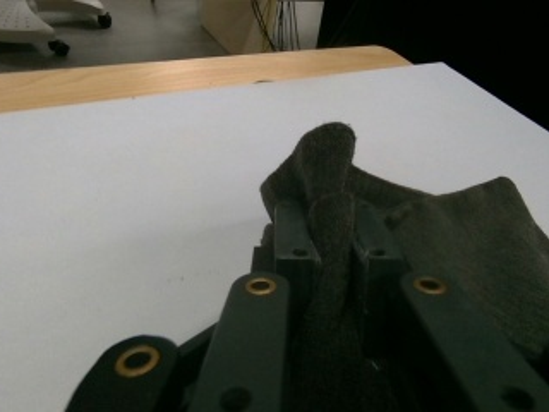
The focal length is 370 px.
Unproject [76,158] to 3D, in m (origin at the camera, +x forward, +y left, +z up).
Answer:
(0.242, 0.128, 0.030)

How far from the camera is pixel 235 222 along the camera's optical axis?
22.8 cm

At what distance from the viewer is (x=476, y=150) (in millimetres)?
341

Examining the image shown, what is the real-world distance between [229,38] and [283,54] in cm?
142.8

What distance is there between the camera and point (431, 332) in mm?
60

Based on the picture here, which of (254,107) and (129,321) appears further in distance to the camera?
(254,107)

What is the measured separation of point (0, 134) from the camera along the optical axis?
0.244m

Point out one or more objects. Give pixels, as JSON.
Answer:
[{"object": "cloth", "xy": [469, 249]}]

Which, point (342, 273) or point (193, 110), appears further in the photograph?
point (193, 110)

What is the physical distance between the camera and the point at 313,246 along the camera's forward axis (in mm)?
89

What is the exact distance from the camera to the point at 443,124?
1.190ft

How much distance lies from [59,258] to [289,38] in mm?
1657

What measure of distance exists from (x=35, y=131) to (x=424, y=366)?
278 millimetres

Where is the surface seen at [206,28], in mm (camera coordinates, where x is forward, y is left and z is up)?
(1920, 349, 915)

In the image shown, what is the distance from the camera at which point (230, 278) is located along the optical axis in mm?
200

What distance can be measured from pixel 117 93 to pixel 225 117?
0.110 metres

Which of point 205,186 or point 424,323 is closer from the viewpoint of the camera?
point 424,323

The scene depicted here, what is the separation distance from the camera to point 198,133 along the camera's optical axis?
0.284m
